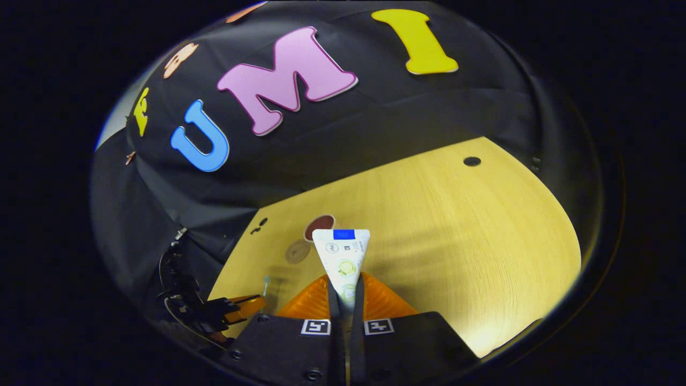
Query: the toothbrush seen at column 268, row 289 vs the point at column 445, row 257, which is further away
Result: I'd go with the toothbrush seen at column 268, row 289.
Query: the point at column 296, row 305 vs the coaster seen at column 297, row 251, which is further away
Result: I'd go with the coaster seen at column 297, row 251.
Query: the point at column 260, row 242 vs the point at column 457, row 265, which is further away
Result: I'd go with the point at column 260, row 242.
Query: the point at column 206, row 171 vs the point at column 383, row 219, which is further away
Result: I'd go with the point at column 206, row 171.
